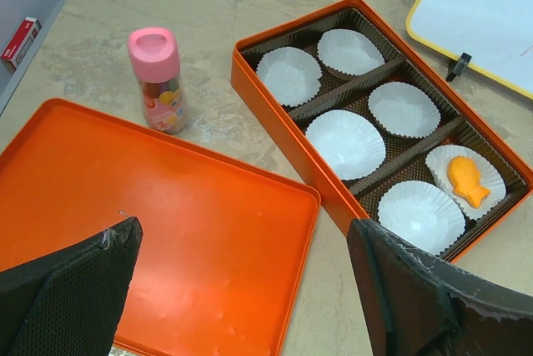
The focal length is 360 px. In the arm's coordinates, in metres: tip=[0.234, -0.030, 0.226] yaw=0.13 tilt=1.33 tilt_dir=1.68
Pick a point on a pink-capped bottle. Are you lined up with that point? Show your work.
Pink-capped bottle: at (158, 78)
Going straight down, the gripper lands at: (234, 300)
Error right in the picture ≈ -0.081 m
Error up in the picture ≈ 0.171 m
Picture right, in the arm's axes = (cos(yaw), sin(yaw)) = (cos(0.13), sin(0.13)) = (0.992, 0.130)
Picture up, in the arm's axes = (-sin(yaw), cos(yaw)) = (-0.130, 0.992)
Move = error right × picture right + error up × picture up = -0.081 × (0.992, 0.130) + 0.171 × (-0.130, 0.992) = (-0.103, 0.159) m
Target = tip + move = (0.234, -0.030) + (-0.103, 0.159) = (0.131, 0.129) m
Distance to move = √((-0.103)² + 0.159²) = 0.189 m
Lined up (within 0.02 m)? 0.189 ≥ 0.02, so no
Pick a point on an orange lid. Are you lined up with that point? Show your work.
Orange lid: at (121, 179)
Going straight down, the gripper lands at: (234, 300)
Error right in the picture ≈ -0.124 m
Error up in the picture ≈ 0.115 m
Picture right, in the arm's axes = (cos(yaw), sin(yaw)) = (cos(0.13), sin(0.13)) = (0.992, 0.130)
Picture up, in the arm's axes = (-sin(yaw), cos(yaw)) = (-0.130, 0.992)
Move = error right × picture right + error up × picture up = -0.124 × (0.992, 0.130) + 0.115 × (-0.130, 0.992) = (-0.138, 0.098) m
Target = tip + move = (0.234, -0.030) + (-0.138, 0.098) = (0.096, 0.068) m
Distance to move = √((-0.138)² + 0.098²) = 0.169 m
Lined up (within 0.02 m)? 0.169 ≥ 0.02, so no
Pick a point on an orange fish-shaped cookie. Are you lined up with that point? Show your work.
Orange fish-shaped cookie: at (467, 180)
Going straight down, the gripper lands at: (234, 300)
Error right in the picture ≈ 0.259 m
Error up in the picture ≈ 0.132 m
Picture right, in the arm's axes = (cos(yaw), sin(yaw)) = (cos(0.13), sin(0.13)) = (0.992, 0.130)
Picture up, in the arm's axes = (-sin(yaw), cos(yaw)) = (-0.130, 0.992)
Move = error right × picture right + error up × picture up = 0.259 × (0.992, 0.130) + 0.132 × (-0.130, 0.992) = (0.240, 0.165) m
Target = tip + move = (0.234, -0.030) + (0.240, 0.165) = (0.474, 0.135) m
Distance to move = √(0.240² + 0.165²) = 0.291 m
Lined up (within 0.02 m)? 0.291 ≥ 0.02, so no
